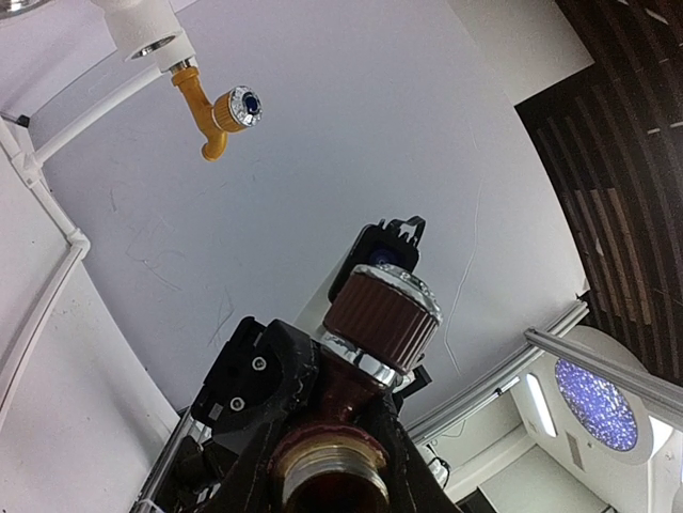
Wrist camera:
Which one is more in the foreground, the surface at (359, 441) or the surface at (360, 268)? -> Going with the surface at (359, 441).
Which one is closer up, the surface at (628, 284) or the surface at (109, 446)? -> The surface at (109, 446) is closest.
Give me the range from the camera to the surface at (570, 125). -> About 68.2 in from the camera.
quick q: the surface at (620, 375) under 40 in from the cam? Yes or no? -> yes
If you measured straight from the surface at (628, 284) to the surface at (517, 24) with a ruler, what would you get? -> They're about 69.0 in apart.
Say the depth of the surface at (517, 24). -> Around 51.3 in.
